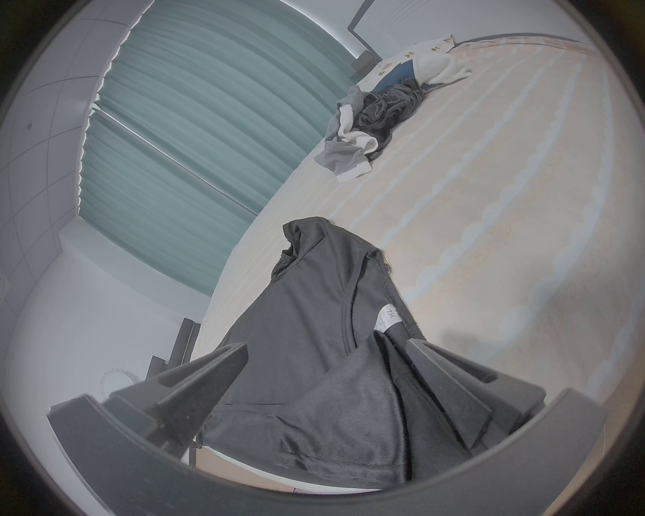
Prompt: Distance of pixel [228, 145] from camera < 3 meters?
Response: Yes.

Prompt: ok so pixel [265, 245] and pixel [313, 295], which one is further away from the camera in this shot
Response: My answer is pixel [265, 245].

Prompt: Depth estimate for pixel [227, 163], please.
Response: The depth is 1.35 meters.

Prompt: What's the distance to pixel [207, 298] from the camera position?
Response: Roughly 2.32 meters.

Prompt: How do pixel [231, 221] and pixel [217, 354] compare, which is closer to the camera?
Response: I'd say pixel [217, 354].

